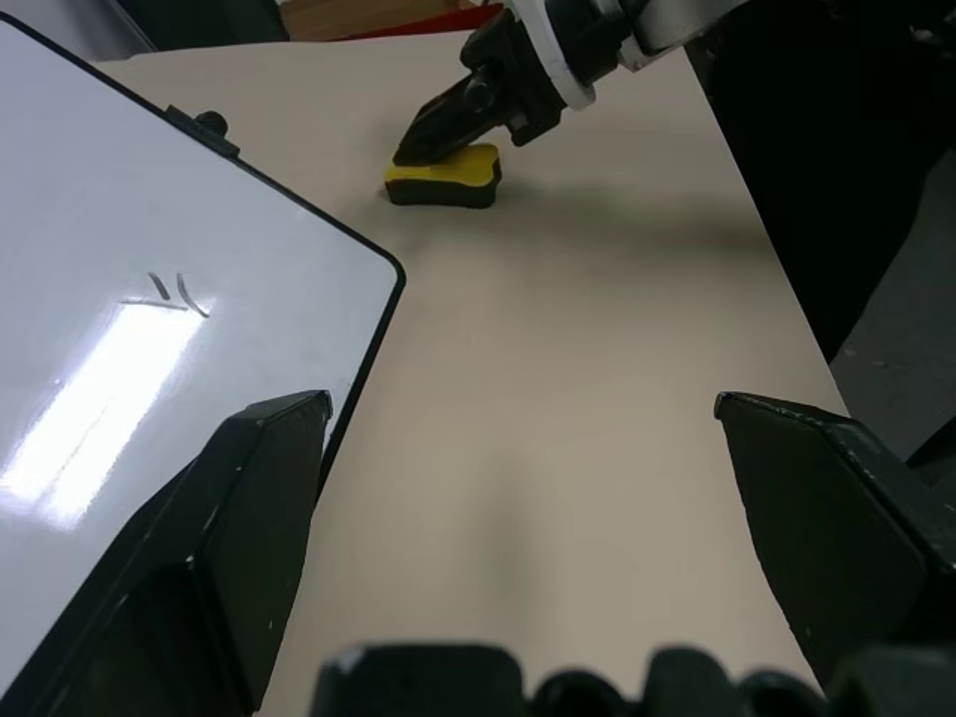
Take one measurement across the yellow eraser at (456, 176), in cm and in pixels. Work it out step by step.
Actual size ≈ 7.0 cm
Endpoints: (384, 176), (499, 176)
Size in the image = 499 - 384 = 115 px
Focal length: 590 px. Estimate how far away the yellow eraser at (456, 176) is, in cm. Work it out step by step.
Depth = focal length · actual size / size in the image = 590 · 7.0 / 115 = 35.9 cm
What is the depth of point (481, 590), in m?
0.194
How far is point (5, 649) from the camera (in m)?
0.137
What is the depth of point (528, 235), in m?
0.333
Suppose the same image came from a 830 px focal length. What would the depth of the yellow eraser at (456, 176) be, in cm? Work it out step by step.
Depth = focal length · actual size / size in the image = 830 · 7.0 / 115 = 50.5 cm
